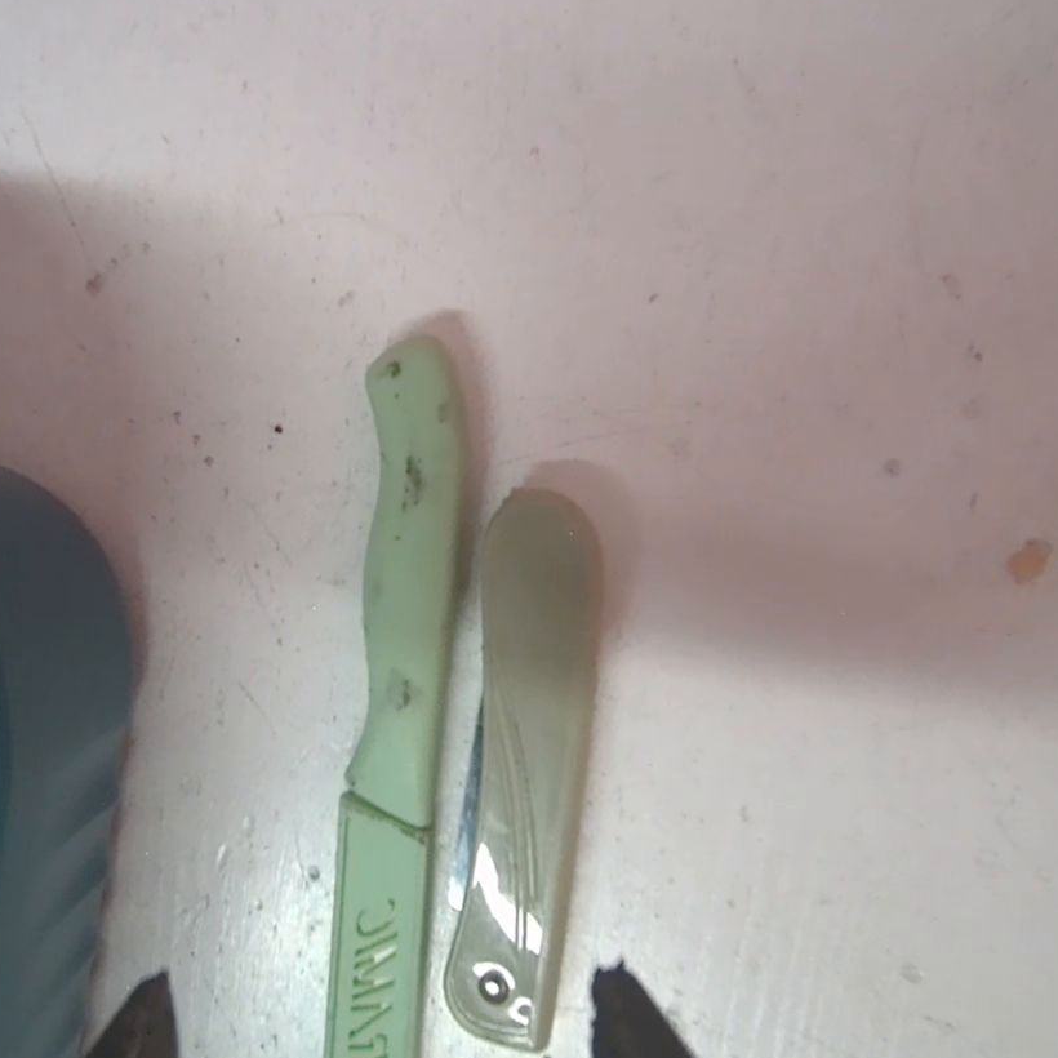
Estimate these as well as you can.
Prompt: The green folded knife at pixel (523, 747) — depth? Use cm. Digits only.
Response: 16.4

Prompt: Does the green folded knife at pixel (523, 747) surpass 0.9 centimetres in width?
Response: yes

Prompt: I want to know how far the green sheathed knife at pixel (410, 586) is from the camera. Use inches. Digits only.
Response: 6.6

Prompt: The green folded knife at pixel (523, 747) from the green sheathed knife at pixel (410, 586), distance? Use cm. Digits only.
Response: 3.5

